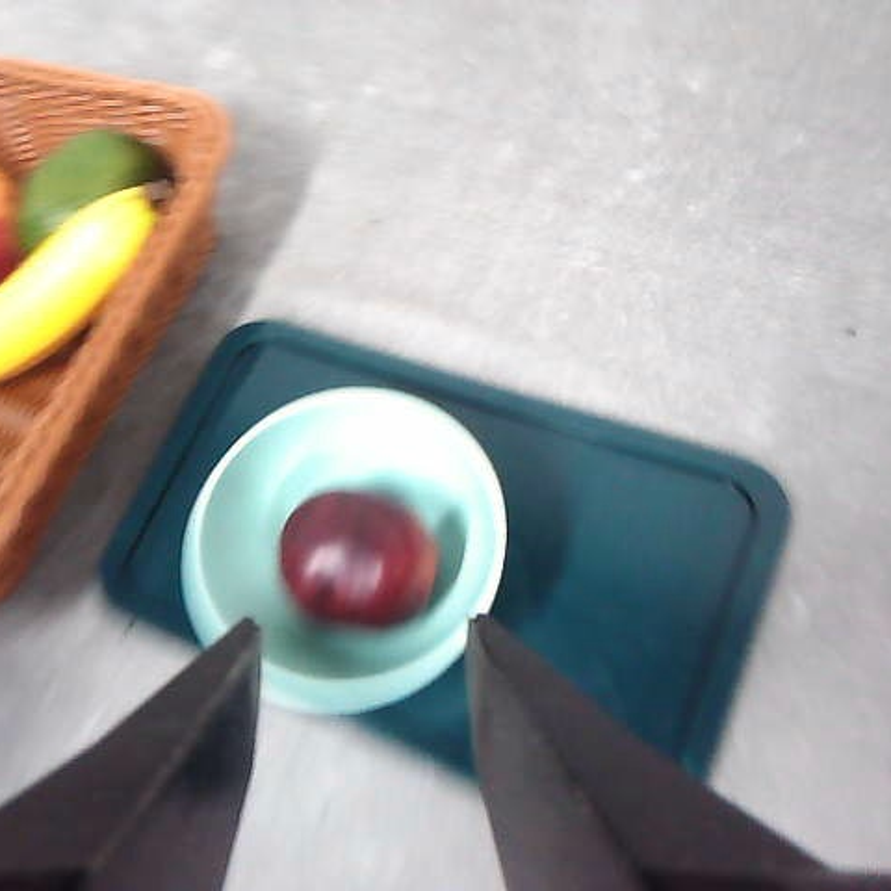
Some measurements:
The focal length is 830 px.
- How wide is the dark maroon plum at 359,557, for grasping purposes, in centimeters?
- Probably around 6.1 cm.
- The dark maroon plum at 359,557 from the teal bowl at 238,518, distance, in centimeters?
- Just about 6.1 cm.
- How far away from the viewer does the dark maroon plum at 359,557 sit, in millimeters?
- The dark maroon plum at 359,557 sits about 305 mm away.
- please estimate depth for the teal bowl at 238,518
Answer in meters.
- I'd say 0.340 m.
